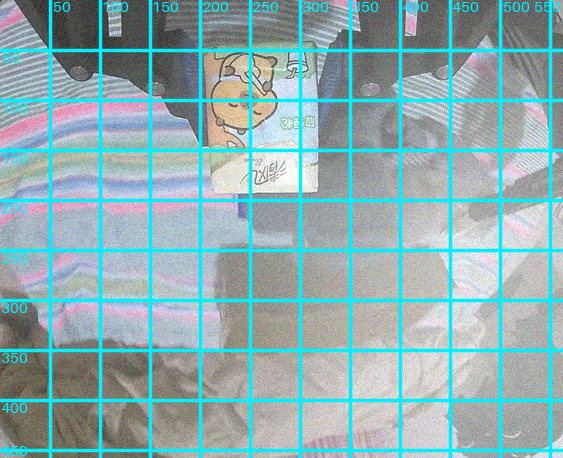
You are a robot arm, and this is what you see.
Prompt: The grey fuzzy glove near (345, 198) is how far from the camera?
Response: Around 12 centimeters.

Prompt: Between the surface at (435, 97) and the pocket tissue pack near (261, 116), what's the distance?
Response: Around 16 centimeters.

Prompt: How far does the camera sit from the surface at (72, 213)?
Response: Around 18 centimeters.

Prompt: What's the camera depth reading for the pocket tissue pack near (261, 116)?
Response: Around 9 centimeters.

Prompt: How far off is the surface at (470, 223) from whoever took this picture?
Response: Around 20 centimeters.

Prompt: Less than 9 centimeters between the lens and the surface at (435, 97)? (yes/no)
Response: No.

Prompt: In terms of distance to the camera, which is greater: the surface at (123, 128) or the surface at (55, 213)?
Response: The surface at (55, 213).

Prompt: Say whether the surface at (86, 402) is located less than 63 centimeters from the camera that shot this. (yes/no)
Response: Yes.

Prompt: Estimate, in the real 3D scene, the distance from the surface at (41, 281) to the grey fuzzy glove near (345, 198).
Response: Around 35 centimeters.

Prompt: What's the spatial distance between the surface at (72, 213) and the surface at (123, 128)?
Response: Around 10 centimeters.

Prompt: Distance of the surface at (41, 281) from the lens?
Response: Around 22 centimeters.

